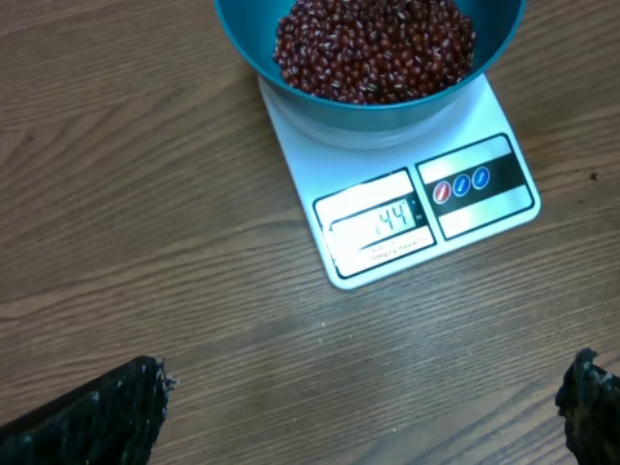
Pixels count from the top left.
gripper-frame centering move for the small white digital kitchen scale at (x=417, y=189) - 3.2 centimeters to the right and 2.5 centimeters down
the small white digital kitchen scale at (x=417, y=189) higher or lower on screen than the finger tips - higher
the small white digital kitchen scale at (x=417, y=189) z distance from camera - 28.1 centimeters
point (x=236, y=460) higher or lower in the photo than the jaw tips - lower
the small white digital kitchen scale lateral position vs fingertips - 3.2 centimeters to the right
